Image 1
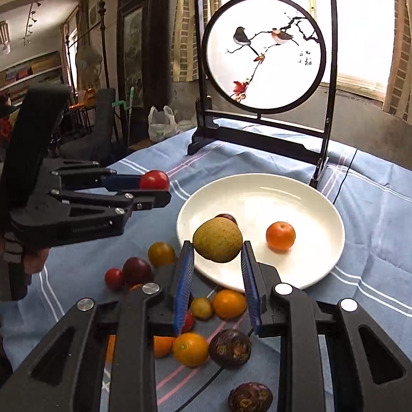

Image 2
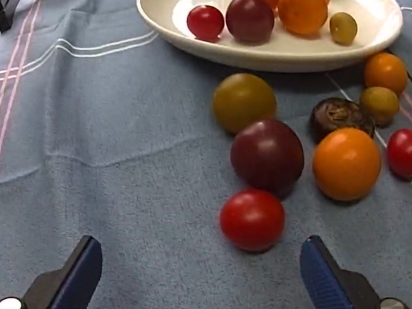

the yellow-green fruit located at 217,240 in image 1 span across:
2.6 cm
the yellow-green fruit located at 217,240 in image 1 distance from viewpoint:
11.4 cm
